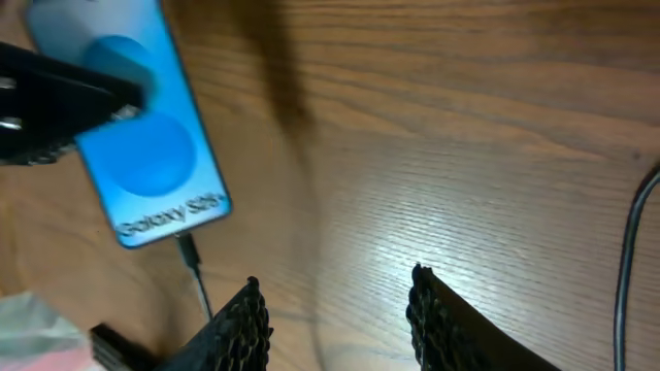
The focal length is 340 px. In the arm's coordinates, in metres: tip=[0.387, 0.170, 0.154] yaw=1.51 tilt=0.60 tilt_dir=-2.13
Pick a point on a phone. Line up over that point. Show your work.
Phone: at (147, 154)
Going straight down, the gripper lands at: (447, 203)
Offset right in the picture ≈ -0.156 m
Offset up in the picture ≈ 0.035 m
Picture right, in the arm's axes = (cos(yaw), sin(yaw)) = (cos(1.51), sin(1.51)) = (0.061, 0.998)
Picture up, in the arm's axes = (-sin(yaw), cos(yaw)) = (-0.998, 0.061)
Move = offset right × picture right + offset up × picture up = -0.156 × (0.061, 0.998) + 0.035 × (-0.998, 0.061) = (-0.044, -0.154) m
Target = tip + move = (0.387, 0.170) + (-0.044, -0.154) = (0.343, 0.016) m
Distance to move = √((-0.044)² + (-0.154)²) = 0.160 m
Lined up to begin with (within 0.02 m)? 0.160 ≥ 0.02, so no
